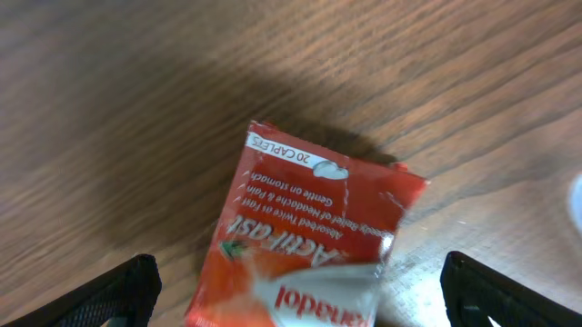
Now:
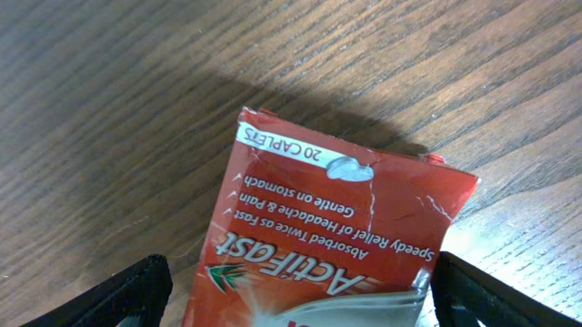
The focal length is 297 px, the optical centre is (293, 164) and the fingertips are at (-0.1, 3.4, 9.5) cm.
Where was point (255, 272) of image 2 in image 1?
[255, 248]
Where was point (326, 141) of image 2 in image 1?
[314, 148]
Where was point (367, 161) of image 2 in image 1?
[344, 164]
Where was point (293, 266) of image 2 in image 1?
[285, 243]
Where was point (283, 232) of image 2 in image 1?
[278, 216]
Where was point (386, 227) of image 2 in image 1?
[356, 214]
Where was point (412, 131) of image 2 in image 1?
[385, 144]
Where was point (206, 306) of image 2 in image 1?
[218, 273]
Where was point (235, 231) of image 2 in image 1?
[242, 214]
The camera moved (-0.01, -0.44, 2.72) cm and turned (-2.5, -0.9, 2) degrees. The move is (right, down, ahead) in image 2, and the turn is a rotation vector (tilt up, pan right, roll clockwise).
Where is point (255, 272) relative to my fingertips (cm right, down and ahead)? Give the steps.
Match in image 1: (255, 248)
Lens distortion: small
Without the rotation = (255, 248) rotated by (2.5, 0.9, -2) degrees = (263, 235)
Disparity in y = 235 - 272 = -37 px
Pixels from centre = 235 - 164 = 71 px
Depth = (focal length × move down - pixels from centre × move ahead) / disparity = (297 × (-0.44) - 71 × 2.72) / (-37) = (-130.68 - 193.12) / (-37) = -323.8 / (-37) = 8.8 cm
Right of the camera = (x - centre x) × depth / focal length = (255 - 293) × 8.8 / 297 = -1.1 cm
Down from the camera = (y - centre y) × depth / focal length = (272 - 164) × 8.8 / 297 = 3.2 cm
Offset = (right, down, depth) - fingertips = (-1.1, 3.2, 8.8) - (-0.1, 3.4, 9.5) = (-1.0, -0.2, -0.7) cm
Between the fingers? yes
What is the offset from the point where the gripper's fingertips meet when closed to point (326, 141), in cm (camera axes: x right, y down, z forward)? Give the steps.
Match in image 1: (314, 148)
Lens distortion: small
Without the rotation = (314, 148) rotated by (2.5, 0.9, -2) degrees = (318, 134)
Disparity in x = 318 - 326 = -8 px, too small to triangulate
Depth ≈ 8.3 cm
Right of the camera = (x - centre x) × depth / focal length = (326 - 293) × 8.3 / 297 = 0.9 cm
Down from the camera = (y - centre y) × depth / focal length = (141 - 164) × 8.3 / 297 = -0.6 cm
Offset = (right, down, depth) - fingertips = (0.9, -0.6, 8.3) - (-0.1, 3.4, 9.5) = (1.0, -4.0, -1.2) cm
Between the fingers? no
